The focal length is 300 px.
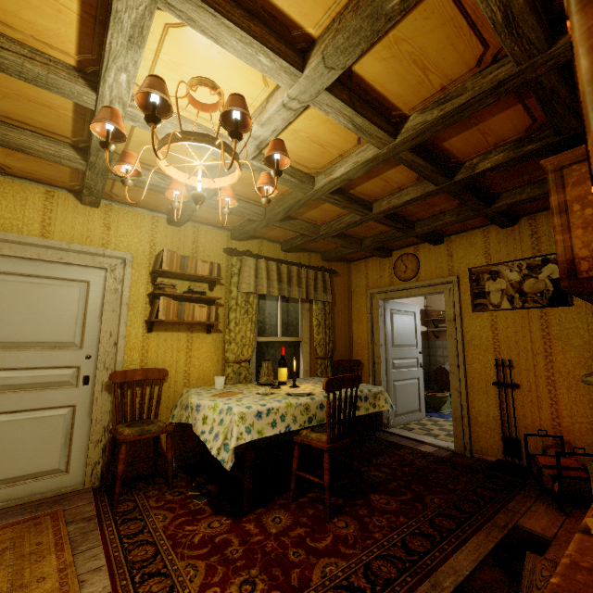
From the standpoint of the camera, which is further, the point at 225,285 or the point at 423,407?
the point at 423,407

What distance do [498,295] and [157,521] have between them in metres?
4.20

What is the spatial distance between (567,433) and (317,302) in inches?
128

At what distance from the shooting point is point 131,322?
3236mm

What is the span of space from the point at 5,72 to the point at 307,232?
2.85m

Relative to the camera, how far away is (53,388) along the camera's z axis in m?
2.83

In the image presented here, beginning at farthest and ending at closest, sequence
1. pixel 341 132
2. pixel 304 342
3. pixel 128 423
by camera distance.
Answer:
pixel 304 342 → pixel 128 423 → pixel 341 132

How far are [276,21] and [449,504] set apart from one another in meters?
3.64

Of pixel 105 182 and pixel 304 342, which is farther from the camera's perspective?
pixel 304 342

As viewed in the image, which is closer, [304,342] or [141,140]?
[141,140]

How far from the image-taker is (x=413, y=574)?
1813 mm

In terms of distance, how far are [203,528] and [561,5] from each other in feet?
12.2

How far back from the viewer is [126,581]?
1.74 meters

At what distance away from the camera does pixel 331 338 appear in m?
4.82

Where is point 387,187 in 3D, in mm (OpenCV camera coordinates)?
(905, -1080, 2941)

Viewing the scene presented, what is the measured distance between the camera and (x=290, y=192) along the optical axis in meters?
3.05

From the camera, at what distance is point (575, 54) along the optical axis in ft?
1.30

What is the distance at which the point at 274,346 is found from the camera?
4.42 m

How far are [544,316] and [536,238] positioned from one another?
895mm

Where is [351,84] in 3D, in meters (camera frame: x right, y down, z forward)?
(0.33, -1.26, 1.77)

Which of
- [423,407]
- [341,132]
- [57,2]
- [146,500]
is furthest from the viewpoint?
[423,407]

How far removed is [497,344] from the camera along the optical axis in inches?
142

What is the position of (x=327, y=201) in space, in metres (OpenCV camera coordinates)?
(0.31, -0.96, 3.00)
